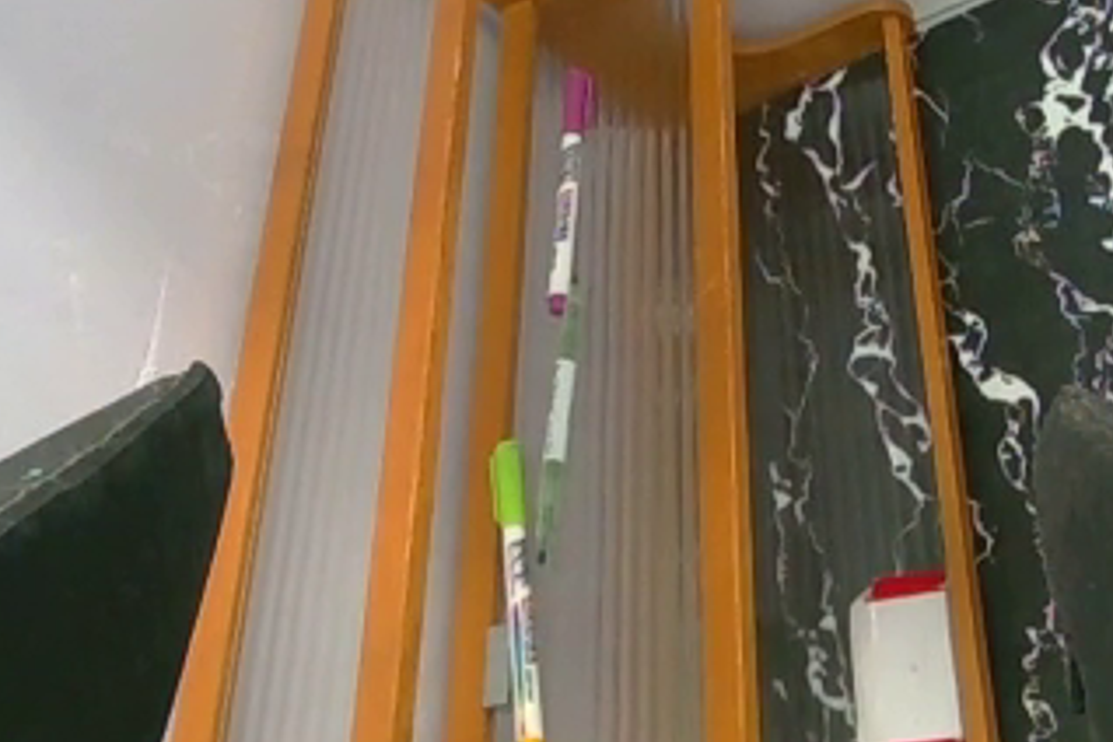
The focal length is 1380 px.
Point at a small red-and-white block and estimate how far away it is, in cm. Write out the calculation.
Location: (904, 666)
Edges: (856, 675), (953, 663)
Apparent span = sqrt((953 - 856)^2 + (675 - 663)^2) = 98 px
True span ≈ 4.5 cm
Depth = focal length * true span / apparent span = 1380 * 4.5 / 98 = 63.4 cm
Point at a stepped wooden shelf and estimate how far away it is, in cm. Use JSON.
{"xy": [719, 439], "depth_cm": 55.0}
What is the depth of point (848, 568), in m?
0.663
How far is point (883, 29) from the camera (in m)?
0.778
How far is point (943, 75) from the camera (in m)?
0.767
